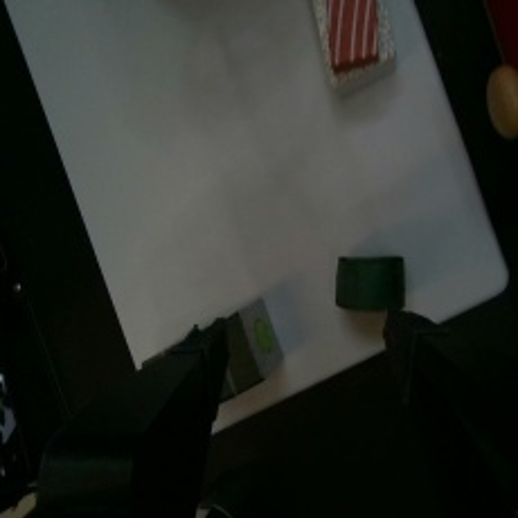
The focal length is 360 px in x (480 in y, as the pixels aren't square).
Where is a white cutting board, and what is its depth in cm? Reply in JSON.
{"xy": [212, 163], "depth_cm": 24.7}
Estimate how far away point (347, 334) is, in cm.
23.0
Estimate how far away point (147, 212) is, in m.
0.268
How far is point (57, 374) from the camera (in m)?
0.318
